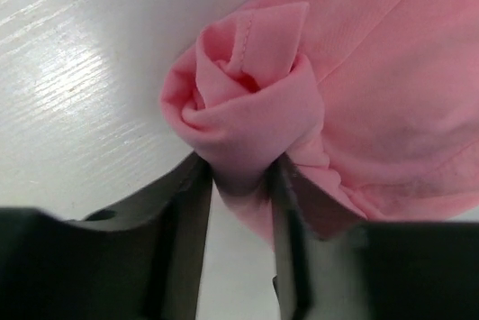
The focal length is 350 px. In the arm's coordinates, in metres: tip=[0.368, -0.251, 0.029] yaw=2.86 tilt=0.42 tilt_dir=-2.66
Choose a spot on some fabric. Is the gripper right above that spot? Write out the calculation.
Fabric: at (384, 63)
Spot straight below the gripper: (242, 152)
Error right in the image: about 0.065 m
Error up in the image: about 0.030 m
Image right, in the arm's axes = (cos(yaw), sin(yaw)) = (cos(2.86), sin(2.86)) = (-0.961, 0.278)
Image up, in the arm's axes = (-sin(yaw), cos(yaw)) = (-0.278, -0.961)
Move = error right * image right + error up * image up = 0.065 * (-0.961, 0.278) + 0.030 * (-0.278, -0.961) = (-0.071, -0.011) m
New position = tip + move = (0.368, -0.251) + (-0.071, -0.011) = (0.297, -0.262) m
Distance to move = sqrt((-0.071)^2 + (-0.011)^2) = 0.072 m
Lined up (within 0.02 m)? 0.072 >= 0.02, so no
